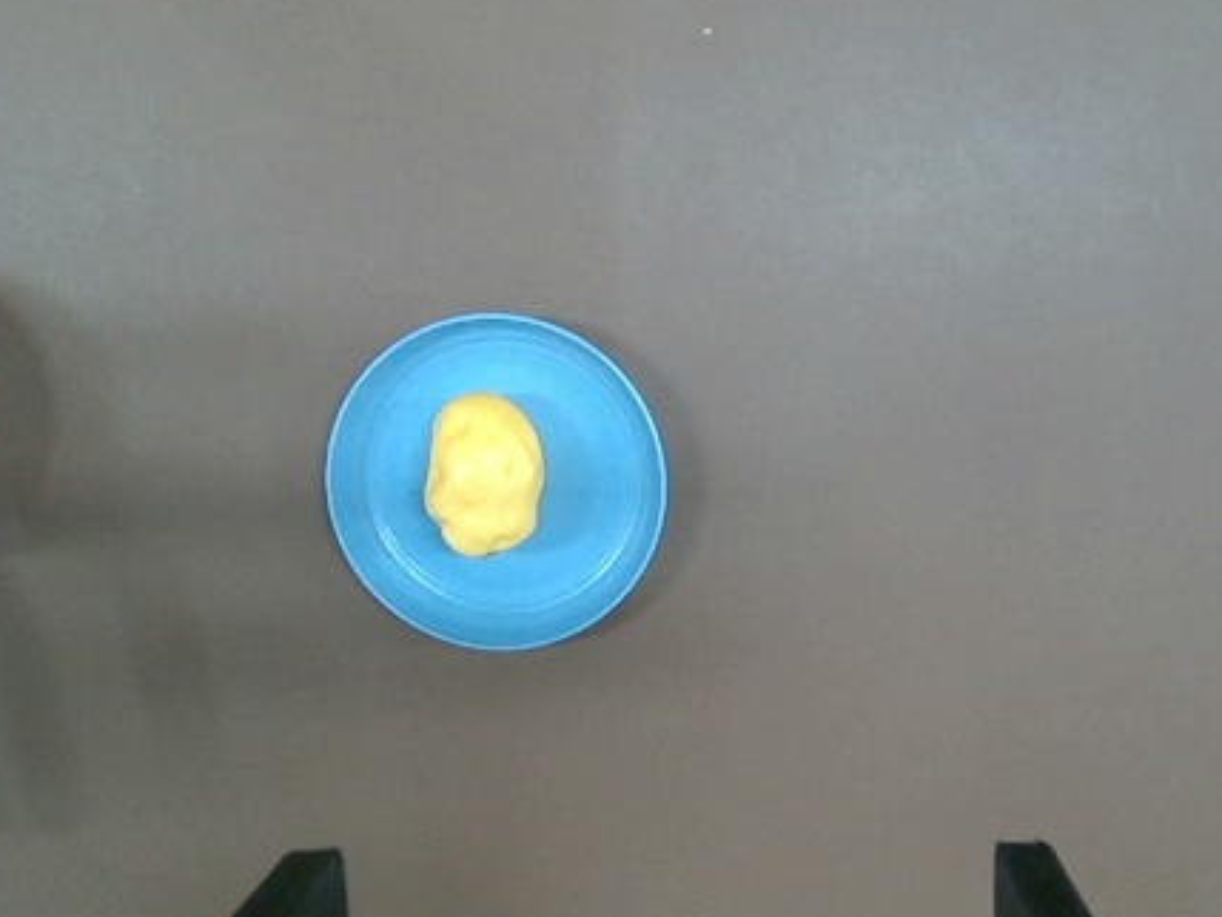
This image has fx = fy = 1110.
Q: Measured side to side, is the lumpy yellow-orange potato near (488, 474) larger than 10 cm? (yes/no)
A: No.
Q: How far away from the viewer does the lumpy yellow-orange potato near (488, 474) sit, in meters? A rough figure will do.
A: 0.61 m.
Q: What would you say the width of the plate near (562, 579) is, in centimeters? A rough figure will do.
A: 20 cm.
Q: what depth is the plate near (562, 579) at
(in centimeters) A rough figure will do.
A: 66 cm.
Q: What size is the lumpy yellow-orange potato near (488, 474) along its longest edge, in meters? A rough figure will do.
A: 0.09 m.
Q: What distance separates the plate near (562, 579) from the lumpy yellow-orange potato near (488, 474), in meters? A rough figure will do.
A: 0.09 m.
